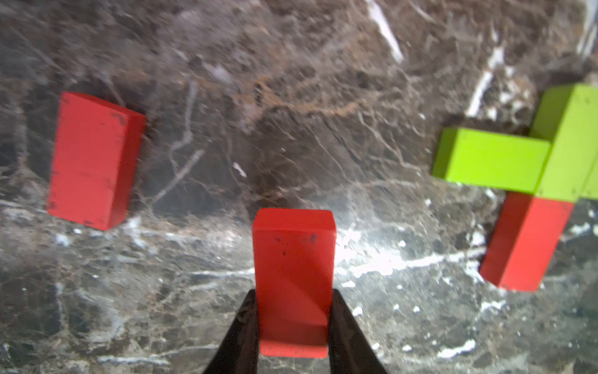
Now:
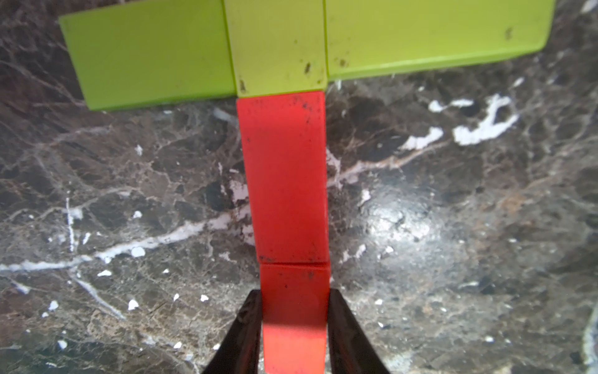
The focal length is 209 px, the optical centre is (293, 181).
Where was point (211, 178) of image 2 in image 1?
[464, 228]
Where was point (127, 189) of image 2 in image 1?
[405, 225]
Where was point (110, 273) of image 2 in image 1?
[354, 285]
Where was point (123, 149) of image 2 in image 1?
[417, 199]
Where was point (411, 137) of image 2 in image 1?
[576, 226]
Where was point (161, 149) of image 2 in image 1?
[442, 205]
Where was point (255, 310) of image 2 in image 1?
on the gripper
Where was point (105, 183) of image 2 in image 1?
[391, 218]
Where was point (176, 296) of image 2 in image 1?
[395, 307]
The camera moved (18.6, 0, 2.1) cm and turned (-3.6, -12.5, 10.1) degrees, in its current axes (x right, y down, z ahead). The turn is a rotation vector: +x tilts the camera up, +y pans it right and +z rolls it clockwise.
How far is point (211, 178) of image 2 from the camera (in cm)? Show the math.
Match in image 1: (464, 228)
Lens distortion: small
Without the rotation = (464, 228) rotated by (3.6, 12.5, -10.1) degrees = (563, 182)
Parallax in x = 563 - 211 = 352 px
Pixels from centre = 563 - 293 = 270 px
Depth = (focal length * move right - pixels from centre * move ahead) / parallax = (209 * 18.6 - 270 * 2.1) / 352 = (3887.4 - 567) / 352 = 3320.4 / 352 = 9.4 cm
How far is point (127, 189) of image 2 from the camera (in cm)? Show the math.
Match in image 1: (405, 225)
Lens distortion: small
Without the rotation = (405, 225) rotated by (3.6, 12.5, -10.1) degrees = (477, 190)
Parallax in x = 477 - 127 = 350 px
Pixels from centre = 477 - 293 = 184 px
Depth = (focal length * move right - pixels from centre * move ahead) / parallax = (209 * 18.6 - 184 * 2.1) / 350 = (3887.4 - 386.4) / 350 = 3501 / 350 = 10.0 cm
